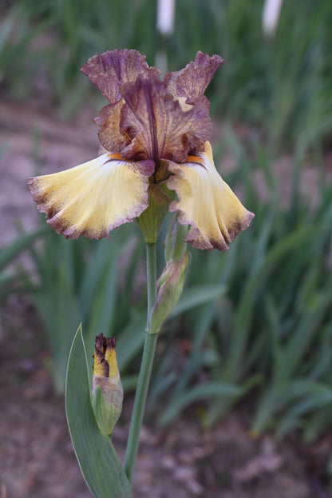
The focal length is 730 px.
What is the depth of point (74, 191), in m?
0.44
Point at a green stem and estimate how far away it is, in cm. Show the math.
Position in the image: (144, 370)
Opposite edges: (131, 480), (155, 244)
Size in pixels = sqrt((155 - 131)^2 + (480 - 244)^2) = 237 px
True size: about 16.2 cm
Depth = focal length * true size / size in pixels = 730 * 16.2 / 237 = 49.9 cm
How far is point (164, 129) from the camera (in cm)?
45.4
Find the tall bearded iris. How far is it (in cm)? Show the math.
Position in the image: (146, 157)
Opposite edges: (108, 235), (199, 53)
Size in pixels = sqrt((199 - 108)^2 + (235 - 53)^2) = 203 px
True size: about 12.5 cm
Depth = focal length * true size / size in pixels = 730 * 12.5 / 203 = 45.0 cm
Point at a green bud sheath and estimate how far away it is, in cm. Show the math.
Position in the image: (106, 384)
Opposite edges: (102, 334), (108, 435)
Size in pixels = sqrt((108 - 102)^2 + (435 - 334)^2) = 101 px
True size: about 6.9 cm
Depth = focal length * true size / size in pixels = 730 * 6.9 / 101 = 49.9 cm
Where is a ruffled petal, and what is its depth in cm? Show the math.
Position in the image: (93, 195)
Opposite edges: (39, 208), (148, 182)
Size in pixels = sqrt((148 - 39)^2 + (208 - 182)^2) = 112 px
True size: about 6.7 cm
Depth = focal length * true size / size in pixels = 730 * 6.7 / 112 = 43.7 cm
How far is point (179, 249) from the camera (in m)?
0.49
